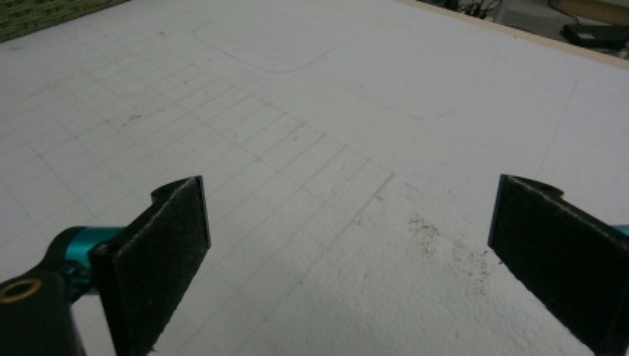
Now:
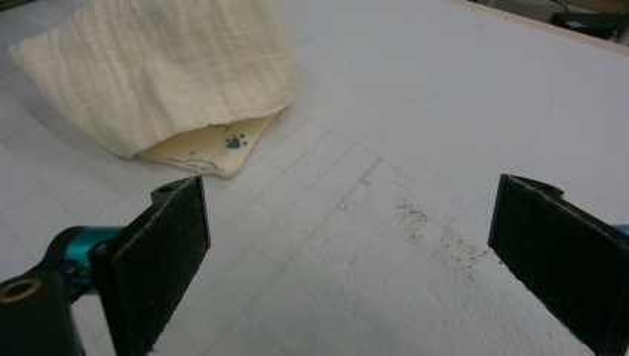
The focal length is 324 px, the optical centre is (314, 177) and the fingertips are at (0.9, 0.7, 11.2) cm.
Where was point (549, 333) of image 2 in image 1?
[560, 347]
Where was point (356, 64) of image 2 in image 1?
[369, 82]
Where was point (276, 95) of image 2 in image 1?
[292, 112]
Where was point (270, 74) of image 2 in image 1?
[286, 92]
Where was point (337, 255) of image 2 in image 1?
[352, 268]
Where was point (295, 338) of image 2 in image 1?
[313, 347]
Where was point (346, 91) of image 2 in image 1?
[359, 108]
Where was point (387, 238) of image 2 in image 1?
[401, 251]
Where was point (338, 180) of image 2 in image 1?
[353, 194]
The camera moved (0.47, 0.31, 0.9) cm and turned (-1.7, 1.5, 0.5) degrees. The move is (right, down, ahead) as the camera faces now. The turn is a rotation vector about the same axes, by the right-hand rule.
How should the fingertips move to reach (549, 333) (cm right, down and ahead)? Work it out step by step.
In image 1: (560, 347)
Lens distortion: small
Without the rotation = (560, 347) rotated by (1.7, -1.5, -0.5) degrees = (545, 330)
Disparity in x = 545 − 549 = -4 px, too small to triangulate
Depth ≈ 14.1 cm
Right of the camera ≈ 10.4 cm
Down from the camera ≈ 6.9 cm
From the fingertips = (right, down, depth) − fingertips = (10.4, 6.9, 14.1) − (0.9, 0.7, 11.2) = (9.5, 6.2, 2.9) cm
Between the fingers? no
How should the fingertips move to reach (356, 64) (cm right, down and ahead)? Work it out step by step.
In image 1: (369, 82)
Lens distortion: small
Without the rotation = (369, 82) rotated by (1.7, -1.5, -0.5) degrees = (360, 71)
Disparity in y = 71 − 64 = 7 px, too small to triangulate
Depth ≈ 27.4 cm
Right of the camera = (x − centre x) × depth / focal length = (356 − 314) × 27.4 / 324 = 3.6 cm
Down from the camera = (y − centre y) × depth / focal length = (64 − 177) × 27.4 / 324 = -9.6 cm
From the fingertips = (right, down, depth) − fingertips = (3.6, -9.6, 27.4) − (0.9, 0.7, 11.2) = (2.7, -10.3, 16.2) cm
Between the fingers? no
